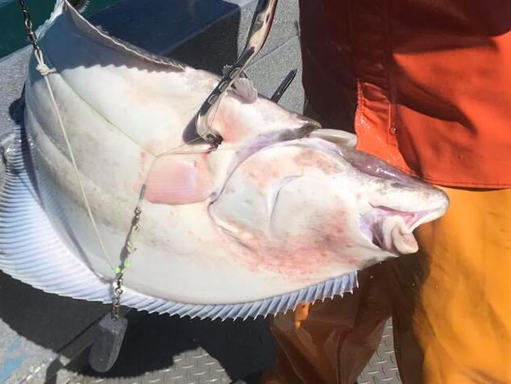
**distance camera pixel (330,11)
Report lengths in m. No need to be exact.**
about 1.8m

**What depth would a depth sensor at the camera report for the metal chain seen at (125,260)? Report lengths in m. No need to be exact.**
about 1.7m

**distance camera pixel (128,182)
Report lengths in m. No need to be exact.**
about 1.6m

**Report the point-to-point distance between pixel (128,182) and pixel (49,143). Report lengths in m. No need to be exact.**
about 0.2m

**How far is pixel (49,143) from where the picture was taken? Report lengths in m. No need to be exact.**
about 1.7m

**Checking: how far is pixel (144,207) from my camera right now? Report lengths in m. No need to be exact.**
about 1.6m

**Pixel (330,11) to the metal chain seen at (125,260), how far? Report lengths in m. No need to be exact.**
about 0.5m

